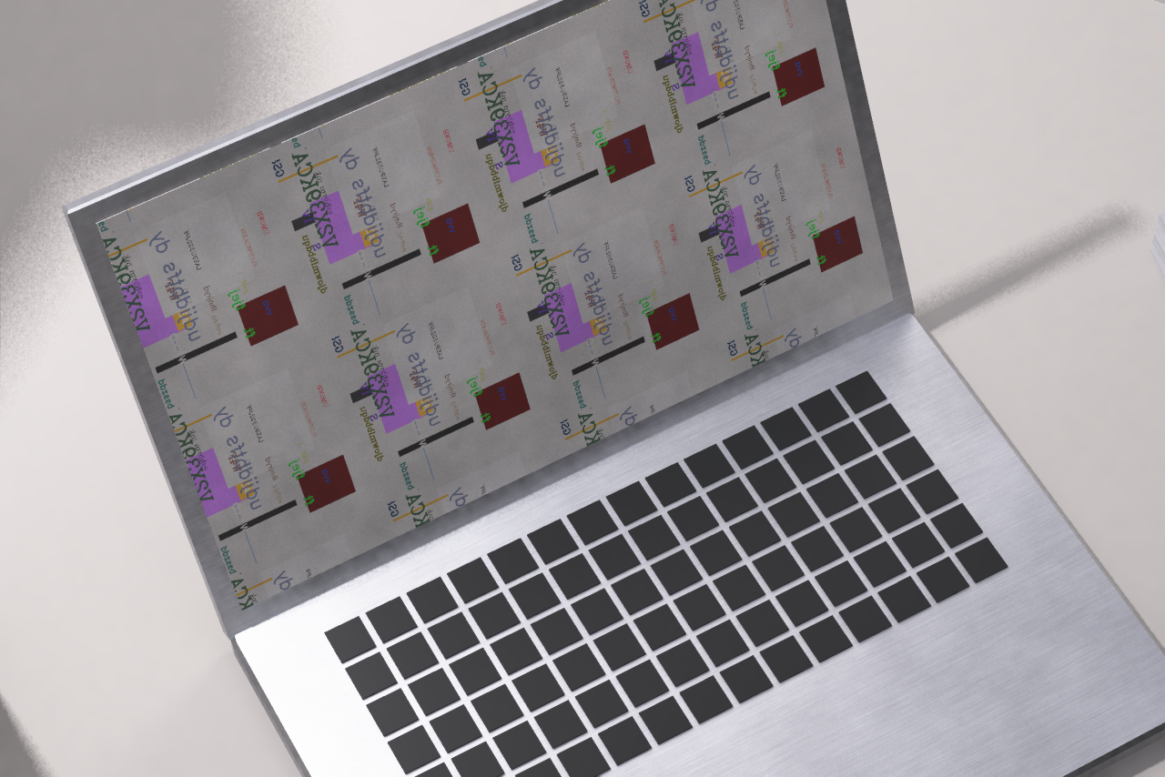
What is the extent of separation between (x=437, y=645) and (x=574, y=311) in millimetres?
149

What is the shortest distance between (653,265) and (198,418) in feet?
0.665

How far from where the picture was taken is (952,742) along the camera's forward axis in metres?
1.232

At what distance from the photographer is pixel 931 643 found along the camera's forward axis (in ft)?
4.121

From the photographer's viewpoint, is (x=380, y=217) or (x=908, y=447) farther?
(x=908, y=447)

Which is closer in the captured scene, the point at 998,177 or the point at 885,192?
the point at 885,192

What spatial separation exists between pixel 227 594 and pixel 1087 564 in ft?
1.171

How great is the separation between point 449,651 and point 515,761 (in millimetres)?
57

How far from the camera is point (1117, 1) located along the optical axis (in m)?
1.453

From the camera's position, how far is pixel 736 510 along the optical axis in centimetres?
128.9

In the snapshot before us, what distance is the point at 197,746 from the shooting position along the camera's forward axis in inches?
49.03

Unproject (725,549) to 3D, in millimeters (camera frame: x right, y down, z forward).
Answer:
(60, 67, 1279)

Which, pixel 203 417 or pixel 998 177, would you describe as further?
pixel 998 177

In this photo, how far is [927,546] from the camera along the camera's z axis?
4.197 ft

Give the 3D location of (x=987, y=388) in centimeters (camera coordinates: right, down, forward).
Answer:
(17.7, 0.0, 133.6)

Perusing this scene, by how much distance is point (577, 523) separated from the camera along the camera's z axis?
1.286 meters

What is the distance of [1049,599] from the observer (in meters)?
1.267
